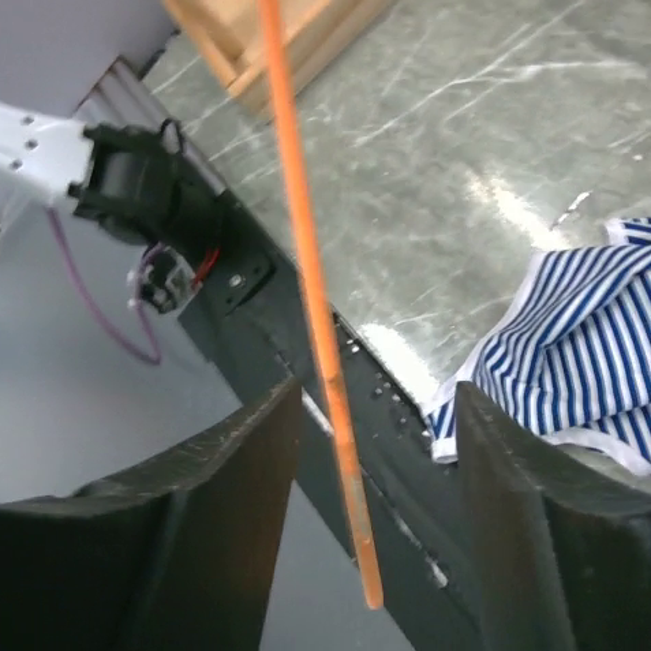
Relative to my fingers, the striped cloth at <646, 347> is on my right.
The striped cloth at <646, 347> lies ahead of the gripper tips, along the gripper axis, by 0.12 m.
